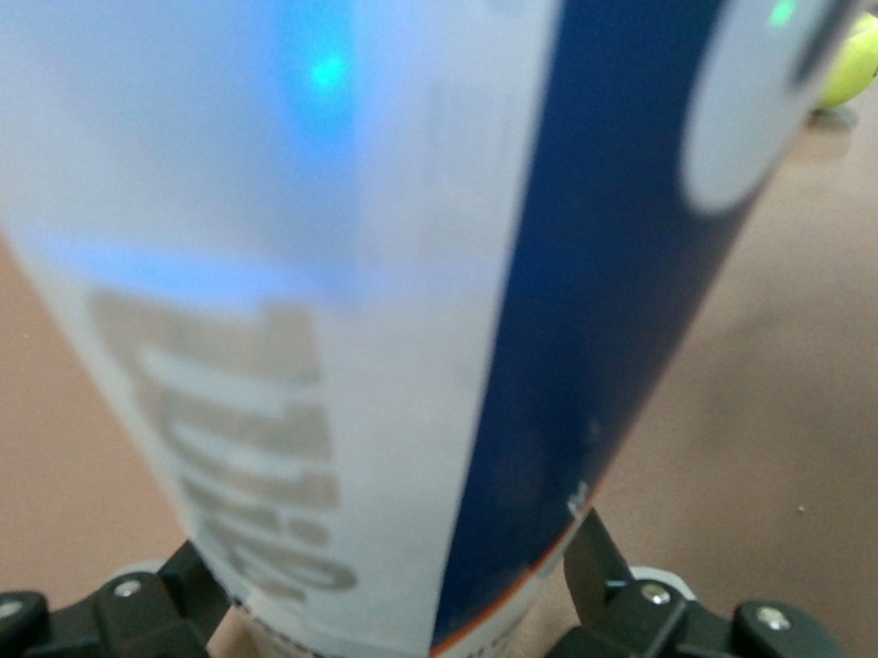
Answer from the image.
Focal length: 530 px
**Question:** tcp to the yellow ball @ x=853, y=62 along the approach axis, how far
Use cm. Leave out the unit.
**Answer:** 22.6

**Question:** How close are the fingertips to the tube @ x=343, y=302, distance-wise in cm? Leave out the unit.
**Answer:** 9.4

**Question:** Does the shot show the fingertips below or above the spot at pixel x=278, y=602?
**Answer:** above

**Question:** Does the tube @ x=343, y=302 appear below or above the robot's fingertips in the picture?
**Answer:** above

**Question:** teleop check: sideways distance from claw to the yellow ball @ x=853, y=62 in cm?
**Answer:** 29.6 right

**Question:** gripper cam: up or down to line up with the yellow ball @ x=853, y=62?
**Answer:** up

